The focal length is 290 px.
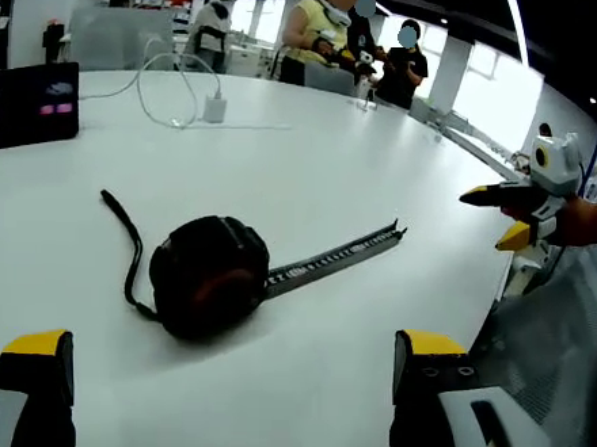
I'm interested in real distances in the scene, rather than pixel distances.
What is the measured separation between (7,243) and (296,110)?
2.793 ft

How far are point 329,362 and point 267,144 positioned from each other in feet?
1.44

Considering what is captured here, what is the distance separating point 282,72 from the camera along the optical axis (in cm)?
152.0

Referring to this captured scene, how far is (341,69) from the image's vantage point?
152.8 centimetres

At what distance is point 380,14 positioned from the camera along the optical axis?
5.02 m

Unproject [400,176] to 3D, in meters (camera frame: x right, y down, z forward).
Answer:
(0.257, -0.110, 0.673)

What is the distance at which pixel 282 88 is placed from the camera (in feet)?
3.76

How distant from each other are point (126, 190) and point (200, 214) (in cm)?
10.1

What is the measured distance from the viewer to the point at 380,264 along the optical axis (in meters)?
0.36

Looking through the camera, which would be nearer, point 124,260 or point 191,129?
point 124,260

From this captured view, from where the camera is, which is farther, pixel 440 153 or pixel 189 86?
pixel 440 153

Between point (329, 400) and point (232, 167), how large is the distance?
35.6 centimetres

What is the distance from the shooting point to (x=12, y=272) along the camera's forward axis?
0.16 m

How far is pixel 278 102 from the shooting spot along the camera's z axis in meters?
0.90

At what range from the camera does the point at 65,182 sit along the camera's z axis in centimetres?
27.3

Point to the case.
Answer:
[209,272]

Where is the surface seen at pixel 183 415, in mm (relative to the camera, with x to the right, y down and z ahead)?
(-69, 133, 151)

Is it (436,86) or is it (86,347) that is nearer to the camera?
(86,347)
